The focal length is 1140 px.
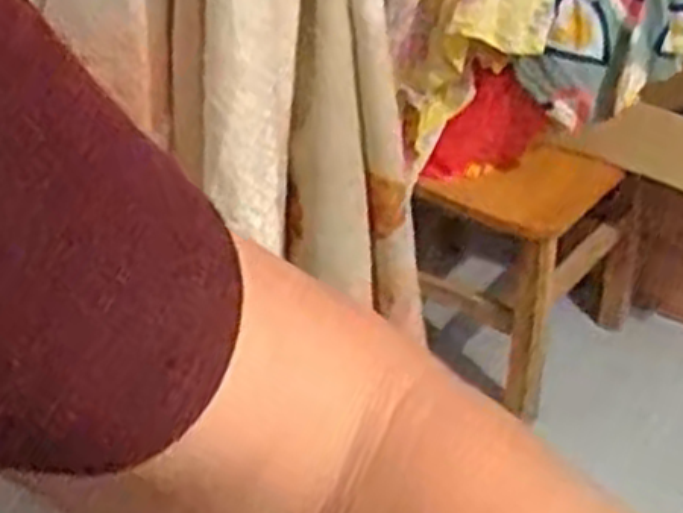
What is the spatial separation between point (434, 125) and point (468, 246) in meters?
0.279

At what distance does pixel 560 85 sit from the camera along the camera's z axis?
1.125m

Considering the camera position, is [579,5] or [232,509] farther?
[579,5]

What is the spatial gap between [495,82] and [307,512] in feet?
2.947

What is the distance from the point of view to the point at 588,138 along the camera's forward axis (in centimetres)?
123.9

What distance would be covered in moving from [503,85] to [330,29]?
1.502ft

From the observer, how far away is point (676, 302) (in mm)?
1468

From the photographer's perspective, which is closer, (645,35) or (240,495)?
(240,495)

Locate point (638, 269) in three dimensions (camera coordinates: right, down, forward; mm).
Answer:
(384, 17, 1465)

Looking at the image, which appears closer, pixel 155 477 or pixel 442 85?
pixel 155 477

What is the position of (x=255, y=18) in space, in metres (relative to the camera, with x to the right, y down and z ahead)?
(-0.053, -0.147, 0.704)

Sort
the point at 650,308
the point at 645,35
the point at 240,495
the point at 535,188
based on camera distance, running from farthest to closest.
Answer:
the point at 650,308, the point at 535,188, the point at 645,35, the point at 240,495

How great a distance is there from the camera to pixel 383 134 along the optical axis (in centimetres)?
76.0

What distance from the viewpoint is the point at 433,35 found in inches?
42.46

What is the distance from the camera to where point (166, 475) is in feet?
1.067

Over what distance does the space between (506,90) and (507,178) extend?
0.376 ft

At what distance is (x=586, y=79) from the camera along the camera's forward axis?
3.585ft

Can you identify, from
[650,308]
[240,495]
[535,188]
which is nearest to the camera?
[240,495]

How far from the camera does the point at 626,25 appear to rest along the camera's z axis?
3.565 ft

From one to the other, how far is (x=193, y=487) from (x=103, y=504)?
1.24 inches

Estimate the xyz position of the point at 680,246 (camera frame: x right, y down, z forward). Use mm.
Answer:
(420, -12, 1399)

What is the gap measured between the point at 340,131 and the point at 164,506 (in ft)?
1.536

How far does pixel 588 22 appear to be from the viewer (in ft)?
3.683
